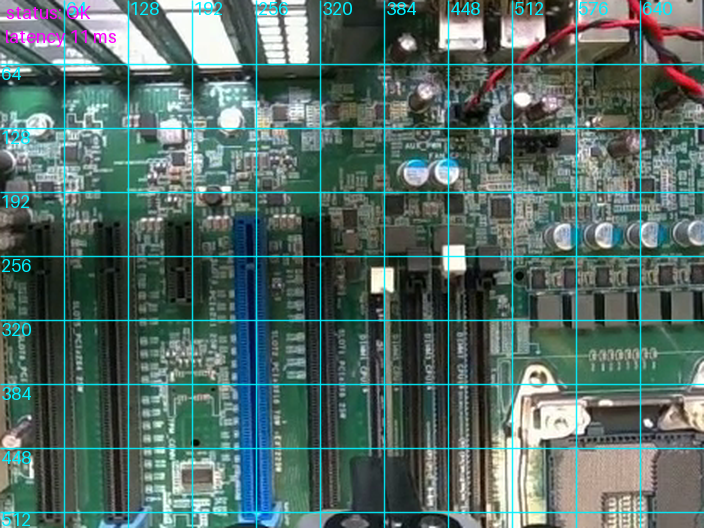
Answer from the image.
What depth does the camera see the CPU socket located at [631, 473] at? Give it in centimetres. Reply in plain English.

Estimated at 20 cm.

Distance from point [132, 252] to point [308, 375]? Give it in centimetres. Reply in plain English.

They're about 7 cm apart.

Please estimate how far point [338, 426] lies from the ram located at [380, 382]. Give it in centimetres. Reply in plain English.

~2 cm

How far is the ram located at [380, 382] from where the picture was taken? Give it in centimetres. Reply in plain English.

Estimated at 19 cm.

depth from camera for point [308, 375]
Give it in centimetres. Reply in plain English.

I'd estimate 19 cm.

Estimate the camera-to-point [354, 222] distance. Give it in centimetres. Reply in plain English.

The depth is 19 cm.

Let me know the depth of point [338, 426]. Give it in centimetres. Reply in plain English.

It's about 19 cm away.

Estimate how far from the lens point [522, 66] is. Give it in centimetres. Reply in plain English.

It's 19 cm away.

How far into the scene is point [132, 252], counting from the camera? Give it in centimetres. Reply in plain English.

Around 19 cm.

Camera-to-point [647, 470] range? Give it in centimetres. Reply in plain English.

I'd say 20 cm.

